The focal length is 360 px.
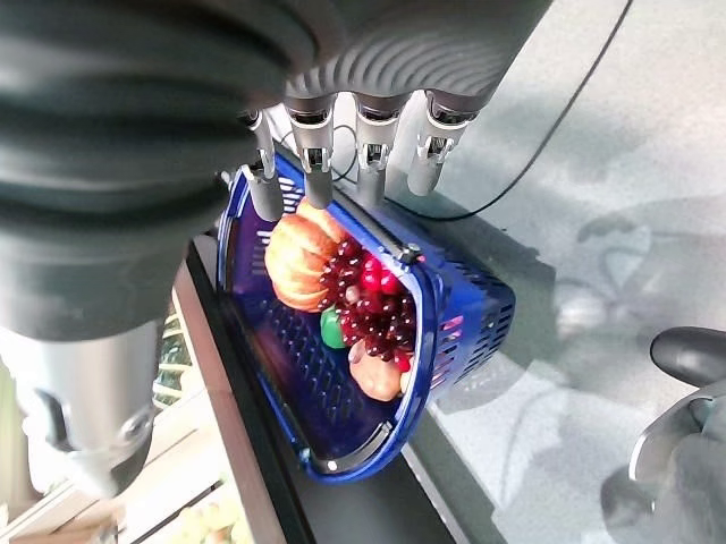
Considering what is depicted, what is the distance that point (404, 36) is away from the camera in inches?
2.62

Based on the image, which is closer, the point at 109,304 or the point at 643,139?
the point at 109,304

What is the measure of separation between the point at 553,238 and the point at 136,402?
656 mm

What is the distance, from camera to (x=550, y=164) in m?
0.597

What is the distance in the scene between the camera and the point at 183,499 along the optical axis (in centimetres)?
58.8

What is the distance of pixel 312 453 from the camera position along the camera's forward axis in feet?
1.508

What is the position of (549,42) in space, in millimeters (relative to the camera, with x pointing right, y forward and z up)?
(334, 598, 403)

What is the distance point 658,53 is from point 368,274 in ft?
1.659

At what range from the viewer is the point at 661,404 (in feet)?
1.651

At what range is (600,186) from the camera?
1.801ft

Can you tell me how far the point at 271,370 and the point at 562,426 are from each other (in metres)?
0.479

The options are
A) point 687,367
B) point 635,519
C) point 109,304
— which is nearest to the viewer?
point 109,304

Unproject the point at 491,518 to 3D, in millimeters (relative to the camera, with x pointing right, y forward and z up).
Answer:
(271, 676, -432)

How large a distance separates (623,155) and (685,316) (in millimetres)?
241

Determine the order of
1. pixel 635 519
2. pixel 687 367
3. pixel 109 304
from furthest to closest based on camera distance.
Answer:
1. pixel 635 519
2. pixel 687 367
3. pixel 109 304

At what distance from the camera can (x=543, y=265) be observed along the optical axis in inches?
23.83

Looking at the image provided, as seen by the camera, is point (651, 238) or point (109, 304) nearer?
point (109, 304)

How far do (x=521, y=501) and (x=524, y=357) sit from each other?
25.7cm

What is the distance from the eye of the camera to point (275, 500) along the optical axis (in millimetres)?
429

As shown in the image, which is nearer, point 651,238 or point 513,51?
point 513,51

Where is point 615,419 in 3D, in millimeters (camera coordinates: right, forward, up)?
(401, 541, -199)

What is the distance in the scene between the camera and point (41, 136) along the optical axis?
0.136ft

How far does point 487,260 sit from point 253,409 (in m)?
0.483
